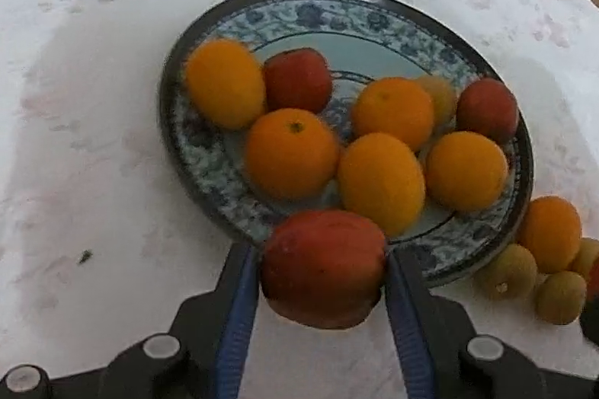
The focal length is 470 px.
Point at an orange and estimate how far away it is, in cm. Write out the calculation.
Location: (292, 152)
Endpoints: (245, 147), (337, 162)
Apparent span = sqrt((337 - 245)^2 + (162 - 147)^2) = 93 px
True span: about 3.4 cm
Depth = focal length * true span / apparent span = 470 * 3.4 / 93 = 17.2 cm
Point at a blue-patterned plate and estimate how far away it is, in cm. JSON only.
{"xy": [368, 36], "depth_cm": 25.8}
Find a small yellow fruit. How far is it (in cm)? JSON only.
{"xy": [508, 276], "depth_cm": 17.1}
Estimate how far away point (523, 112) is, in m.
0.26
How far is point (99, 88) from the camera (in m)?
0.20
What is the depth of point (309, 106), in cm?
19.5
